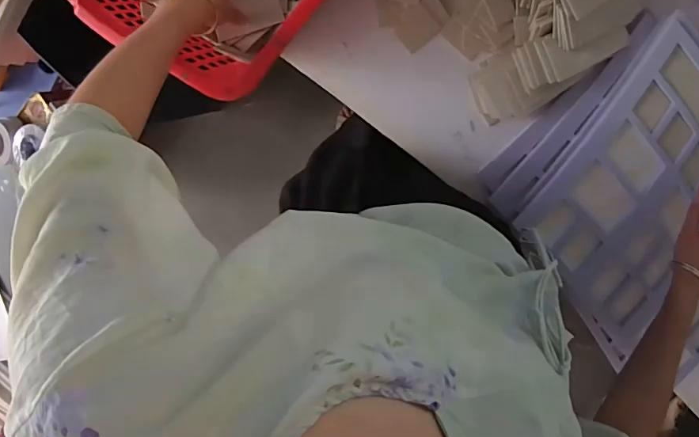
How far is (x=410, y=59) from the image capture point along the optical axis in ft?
1.962

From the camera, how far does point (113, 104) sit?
0.349 m

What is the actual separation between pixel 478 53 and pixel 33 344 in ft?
1.891

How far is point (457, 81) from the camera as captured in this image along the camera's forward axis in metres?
0.599

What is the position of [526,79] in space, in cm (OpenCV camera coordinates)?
(21.6, -15.9, 54.0)

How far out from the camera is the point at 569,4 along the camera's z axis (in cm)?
46.6

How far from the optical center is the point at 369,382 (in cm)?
23.5

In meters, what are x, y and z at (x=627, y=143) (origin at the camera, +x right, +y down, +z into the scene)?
(0.349, -0.081, 0.529)

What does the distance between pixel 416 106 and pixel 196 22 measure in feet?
0.989

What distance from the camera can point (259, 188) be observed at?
3.947 ft

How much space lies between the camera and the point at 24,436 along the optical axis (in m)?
0.156

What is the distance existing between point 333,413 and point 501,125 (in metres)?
0.483

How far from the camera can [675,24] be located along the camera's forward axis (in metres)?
0.494

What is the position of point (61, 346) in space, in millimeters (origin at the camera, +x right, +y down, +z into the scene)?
(-126, 62, 187)

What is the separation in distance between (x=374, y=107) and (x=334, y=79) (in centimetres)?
6.3

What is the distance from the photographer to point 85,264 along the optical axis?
0.236m
